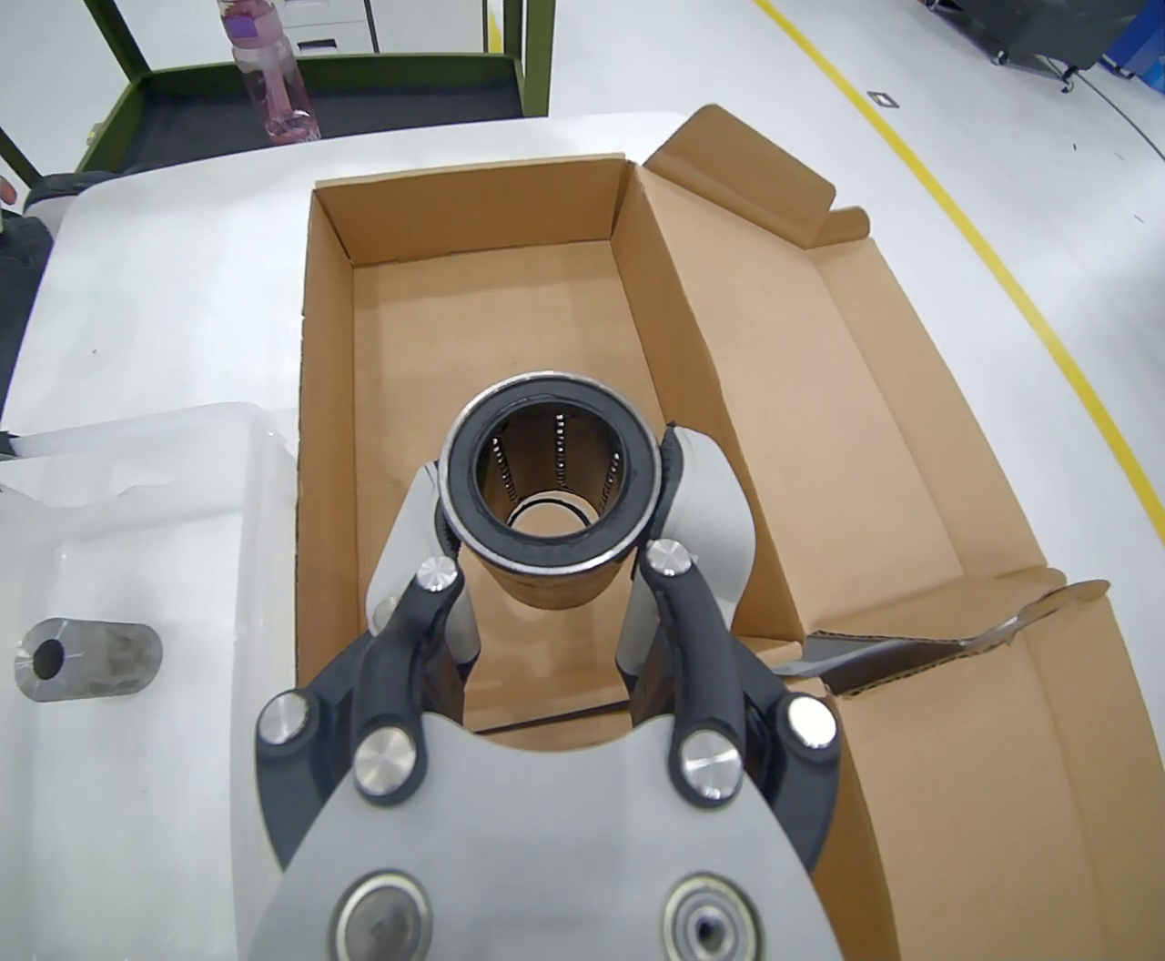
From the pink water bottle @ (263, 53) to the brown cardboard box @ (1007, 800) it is 98.1 centimetres.
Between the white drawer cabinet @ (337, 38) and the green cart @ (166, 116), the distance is 103.4 centimetres.
